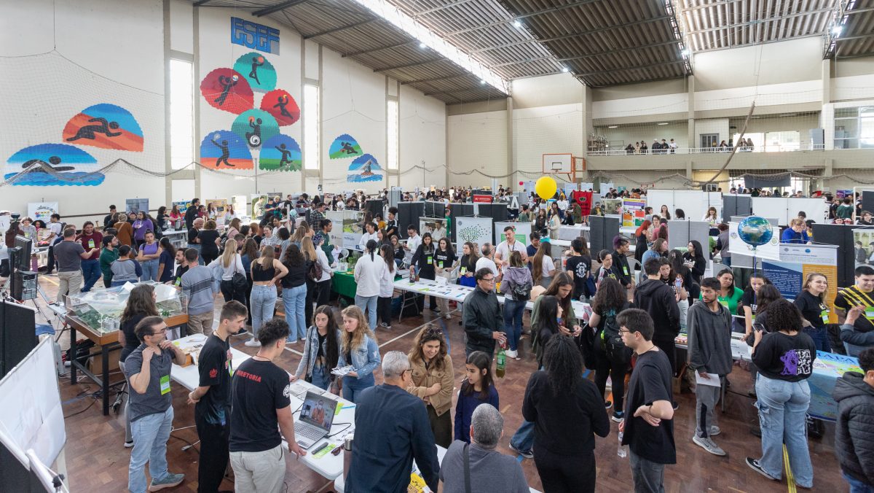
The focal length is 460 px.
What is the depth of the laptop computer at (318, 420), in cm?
307.2
